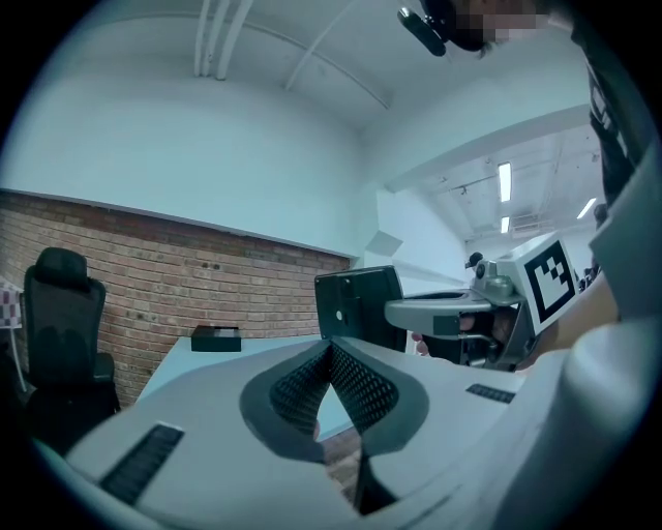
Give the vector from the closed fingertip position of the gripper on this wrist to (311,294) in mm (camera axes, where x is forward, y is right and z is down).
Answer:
(1051, -156, 190)

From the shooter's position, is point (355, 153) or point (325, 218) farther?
point (355, 153)

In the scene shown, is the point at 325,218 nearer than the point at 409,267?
Yes

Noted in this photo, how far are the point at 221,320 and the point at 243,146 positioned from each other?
3.687ft

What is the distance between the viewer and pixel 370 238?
4.059 feet

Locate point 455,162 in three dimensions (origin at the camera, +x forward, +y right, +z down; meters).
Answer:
(0.915, 0.987, -0.800)

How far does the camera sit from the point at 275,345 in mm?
824

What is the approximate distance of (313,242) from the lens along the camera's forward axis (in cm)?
107.4

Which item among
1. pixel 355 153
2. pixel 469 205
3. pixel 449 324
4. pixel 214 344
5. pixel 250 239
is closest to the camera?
pixel 449 324

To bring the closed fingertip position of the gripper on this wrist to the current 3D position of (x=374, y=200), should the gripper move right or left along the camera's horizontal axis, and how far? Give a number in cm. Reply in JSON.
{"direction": "right", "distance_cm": 36.3}

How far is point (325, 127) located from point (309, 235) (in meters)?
1.200

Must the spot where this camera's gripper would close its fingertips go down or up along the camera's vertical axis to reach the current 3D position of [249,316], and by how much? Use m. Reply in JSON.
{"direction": "down", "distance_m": 0.285}

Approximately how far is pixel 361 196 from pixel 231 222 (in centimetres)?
110.8

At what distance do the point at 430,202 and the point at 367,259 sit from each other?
2.707m

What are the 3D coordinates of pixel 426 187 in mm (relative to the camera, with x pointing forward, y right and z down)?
(2492, 1781, -1397)

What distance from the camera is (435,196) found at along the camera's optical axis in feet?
8.762

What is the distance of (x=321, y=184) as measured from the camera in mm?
1170

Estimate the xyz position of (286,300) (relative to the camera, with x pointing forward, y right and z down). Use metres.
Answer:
(1.039, -0.314, 0.265)

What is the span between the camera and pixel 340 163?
4.388 feet

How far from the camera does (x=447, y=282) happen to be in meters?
3.038

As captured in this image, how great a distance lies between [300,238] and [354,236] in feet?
1.656

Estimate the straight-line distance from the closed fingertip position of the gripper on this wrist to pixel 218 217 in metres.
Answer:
0.927

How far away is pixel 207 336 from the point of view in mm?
579

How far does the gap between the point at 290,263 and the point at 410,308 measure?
1025mm

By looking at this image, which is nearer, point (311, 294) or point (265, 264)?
point (265, 264)

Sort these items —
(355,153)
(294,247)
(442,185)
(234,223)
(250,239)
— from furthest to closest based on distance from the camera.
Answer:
(442,185), (355,153), (294,247), (250,239), (234,223)

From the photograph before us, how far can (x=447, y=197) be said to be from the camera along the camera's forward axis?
264.7 centimetres
